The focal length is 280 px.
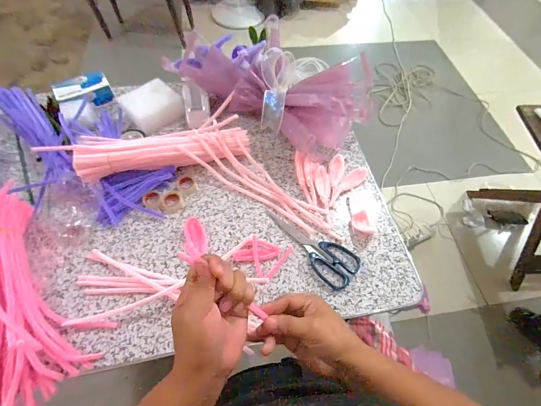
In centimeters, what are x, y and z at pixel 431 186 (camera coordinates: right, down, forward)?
(78.8, -8.0, 137.6)

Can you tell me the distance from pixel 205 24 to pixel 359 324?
2241 mm

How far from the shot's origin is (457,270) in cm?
117.1

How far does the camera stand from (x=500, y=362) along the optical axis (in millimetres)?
1049

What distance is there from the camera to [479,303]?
1118 millimetres

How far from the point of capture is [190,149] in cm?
52.7

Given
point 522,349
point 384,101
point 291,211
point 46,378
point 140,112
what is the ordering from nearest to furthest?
point 46,378, point 291,211, point 140,112, point 522,349, point 384,101

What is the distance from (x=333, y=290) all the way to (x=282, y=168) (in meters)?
0.255

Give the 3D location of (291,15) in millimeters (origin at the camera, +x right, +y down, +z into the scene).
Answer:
(160, -1380, 2124)

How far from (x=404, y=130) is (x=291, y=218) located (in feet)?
4.444

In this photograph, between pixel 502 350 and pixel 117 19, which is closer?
pixel 502 350

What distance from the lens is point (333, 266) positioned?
0.466 m

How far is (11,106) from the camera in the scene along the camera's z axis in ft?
1.838

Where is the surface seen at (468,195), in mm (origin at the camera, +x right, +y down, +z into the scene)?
(960, -35, 1356)

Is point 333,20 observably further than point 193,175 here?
Yes

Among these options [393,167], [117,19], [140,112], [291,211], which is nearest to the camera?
[291,211]

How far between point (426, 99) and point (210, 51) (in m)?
1.579

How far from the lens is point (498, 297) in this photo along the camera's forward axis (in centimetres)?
112.0

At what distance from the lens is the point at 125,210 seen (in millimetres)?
499

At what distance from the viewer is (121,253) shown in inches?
18.39

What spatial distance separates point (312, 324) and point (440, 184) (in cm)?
133.4

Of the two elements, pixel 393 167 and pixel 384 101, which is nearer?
pixel 393 167

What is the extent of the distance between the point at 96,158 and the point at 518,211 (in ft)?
5.460
